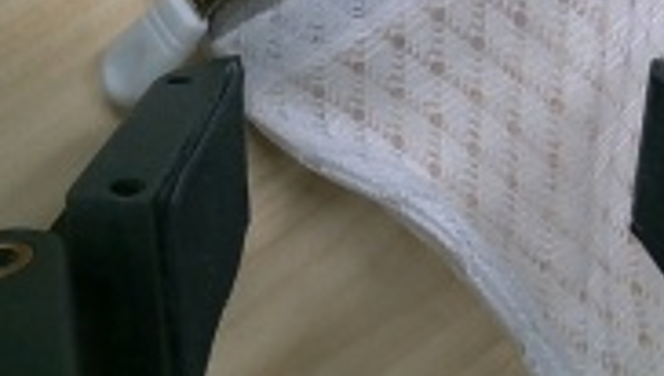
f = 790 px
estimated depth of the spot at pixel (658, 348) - 0.119 m
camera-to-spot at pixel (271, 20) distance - 0.103 m
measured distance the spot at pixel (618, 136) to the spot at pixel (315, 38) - 0.045 m
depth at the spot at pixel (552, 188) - 0.106 m
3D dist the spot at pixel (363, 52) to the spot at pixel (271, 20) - 0.013 m
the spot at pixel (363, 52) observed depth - 0.102 m
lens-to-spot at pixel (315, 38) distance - 0.102 m
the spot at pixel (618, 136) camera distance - 0.109 m
